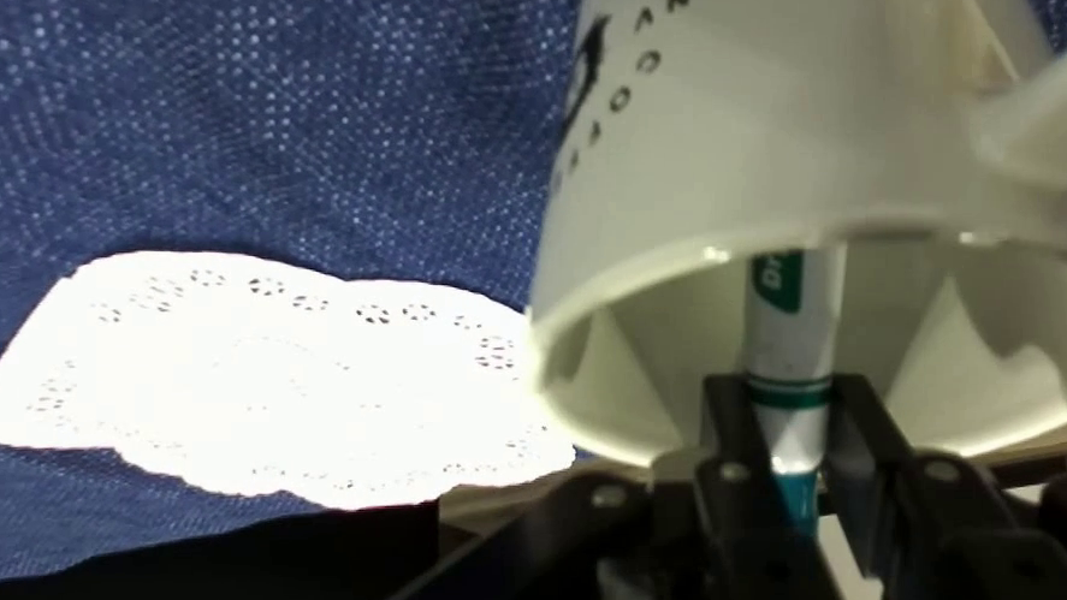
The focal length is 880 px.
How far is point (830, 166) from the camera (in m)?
0.108
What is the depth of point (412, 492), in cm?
45.6
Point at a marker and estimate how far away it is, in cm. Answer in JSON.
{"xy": [793, 337], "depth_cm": 15.2}
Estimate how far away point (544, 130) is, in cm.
20.7
